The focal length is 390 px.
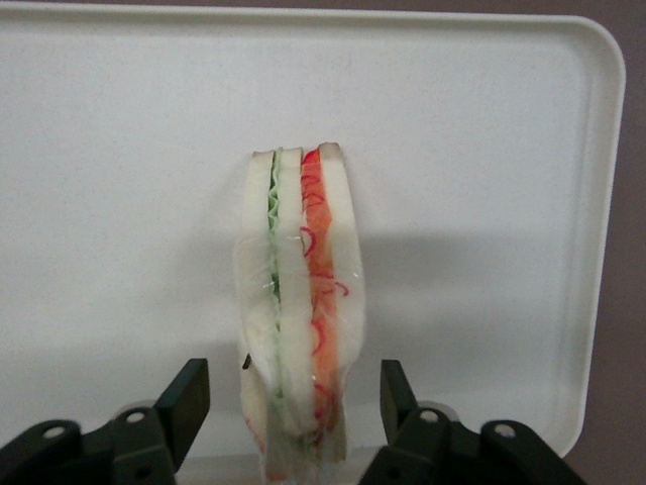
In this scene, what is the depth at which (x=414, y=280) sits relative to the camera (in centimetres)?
22.6

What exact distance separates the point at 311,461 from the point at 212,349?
0.100 metres

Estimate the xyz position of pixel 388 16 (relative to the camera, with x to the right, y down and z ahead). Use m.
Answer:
(0.031, -0.116, 0.196)

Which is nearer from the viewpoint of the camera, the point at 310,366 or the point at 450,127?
the point at 310,366

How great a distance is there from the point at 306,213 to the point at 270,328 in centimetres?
4.8

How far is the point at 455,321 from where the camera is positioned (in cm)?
23.3

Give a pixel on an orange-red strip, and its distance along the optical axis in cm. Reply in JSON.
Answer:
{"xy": [322, 265], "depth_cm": 15.2}

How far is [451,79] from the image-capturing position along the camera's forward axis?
0.208m

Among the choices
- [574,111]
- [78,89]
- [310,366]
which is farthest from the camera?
[574,111]

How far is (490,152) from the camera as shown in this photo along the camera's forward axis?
0.217 metres

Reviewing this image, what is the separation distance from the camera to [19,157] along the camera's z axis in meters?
0.198

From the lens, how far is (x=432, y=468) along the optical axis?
0.279 feet

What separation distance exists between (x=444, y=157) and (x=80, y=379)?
0.240 m

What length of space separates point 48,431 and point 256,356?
0.063 meters

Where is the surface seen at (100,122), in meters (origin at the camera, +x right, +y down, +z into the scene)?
(-0.115, -0.064, 0.198)

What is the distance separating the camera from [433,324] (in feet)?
0.763

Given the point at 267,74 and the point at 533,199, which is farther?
the point at 533,199

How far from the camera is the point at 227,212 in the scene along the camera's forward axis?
0.211 m
